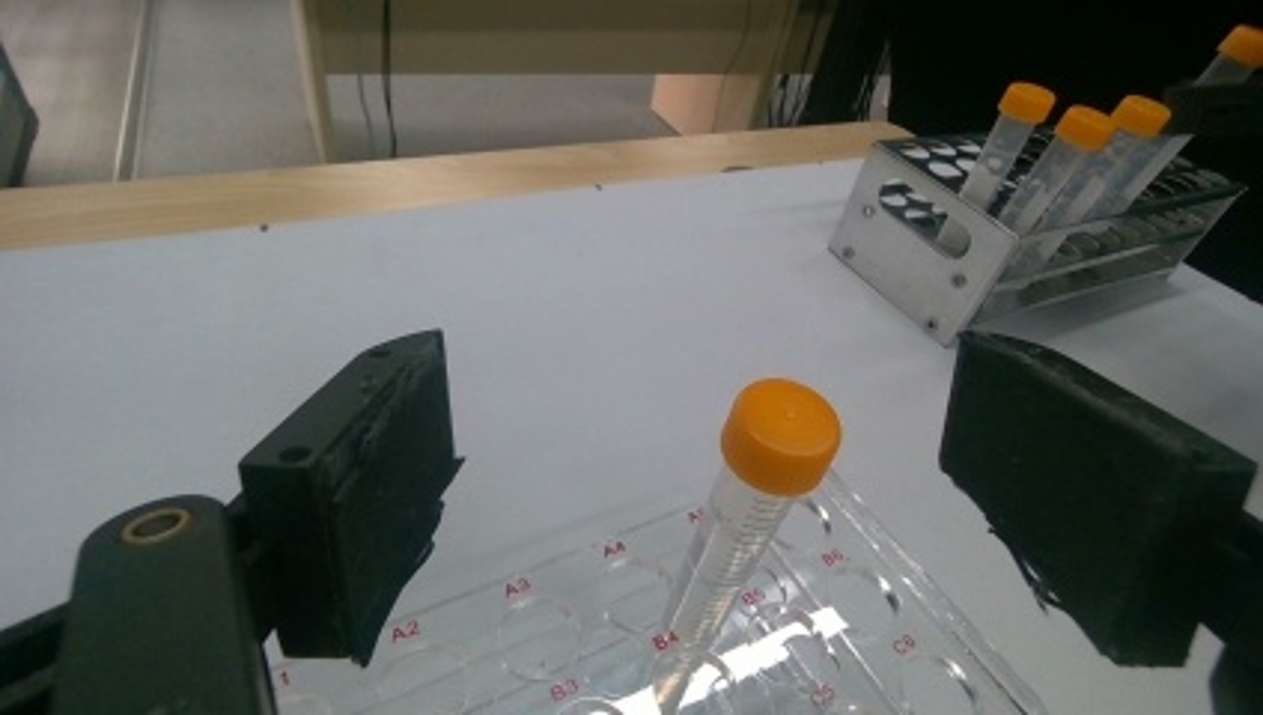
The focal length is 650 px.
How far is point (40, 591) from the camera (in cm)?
19.1
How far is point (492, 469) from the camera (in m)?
0.250
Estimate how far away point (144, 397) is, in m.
0.249
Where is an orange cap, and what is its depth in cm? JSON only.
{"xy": [775, 448], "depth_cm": 11.6}
